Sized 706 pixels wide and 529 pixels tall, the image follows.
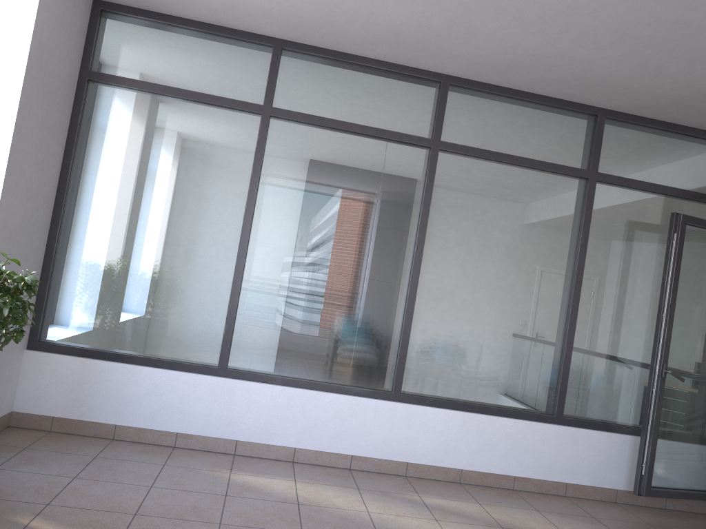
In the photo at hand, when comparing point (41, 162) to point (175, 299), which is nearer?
point (41, 162)

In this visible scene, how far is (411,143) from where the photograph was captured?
4433mm

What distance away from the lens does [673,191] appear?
15.4ft

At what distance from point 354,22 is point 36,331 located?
2884mm

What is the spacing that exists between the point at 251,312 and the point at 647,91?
3.12m

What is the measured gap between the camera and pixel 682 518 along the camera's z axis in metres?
4.38

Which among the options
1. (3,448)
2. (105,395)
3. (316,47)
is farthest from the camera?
(316,47)

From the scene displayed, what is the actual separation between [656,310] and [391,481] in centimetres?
239

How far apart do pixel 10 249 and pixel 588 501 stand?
13.8 feet

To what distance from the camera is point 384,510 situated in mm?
3530

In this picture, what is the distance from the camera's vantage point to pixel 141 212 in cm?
417

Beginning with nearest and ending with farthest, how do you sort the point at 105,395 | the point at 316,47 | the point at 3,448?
the point at 3,448, the point at 105,395, the point at 316,47

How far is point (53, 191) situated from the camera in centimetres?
402

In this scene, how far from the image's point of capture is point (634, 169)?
467cm

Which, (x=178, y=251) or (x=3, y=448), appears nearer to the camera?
(x=3, y=448)

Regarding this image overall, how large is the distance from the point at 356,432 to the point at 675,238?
2.65 m

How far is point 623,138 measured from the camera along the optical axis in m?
4.67

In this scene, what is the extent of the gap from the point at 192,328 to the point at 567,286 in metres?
2.74

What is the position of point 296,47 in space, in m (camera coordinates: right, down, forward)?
(-0.40, -1.54, 4.32)

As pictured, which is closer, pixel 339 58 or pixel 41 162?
pixel 41 162

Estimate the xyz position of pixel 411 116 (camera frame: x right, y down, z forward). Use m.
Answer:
(0.42, -1.08, 4.45)

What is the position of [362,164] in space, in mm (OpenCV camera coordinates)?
(67, -720, 4386)

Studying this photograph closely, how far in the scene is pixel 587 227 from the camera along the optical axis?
4576 millimetres
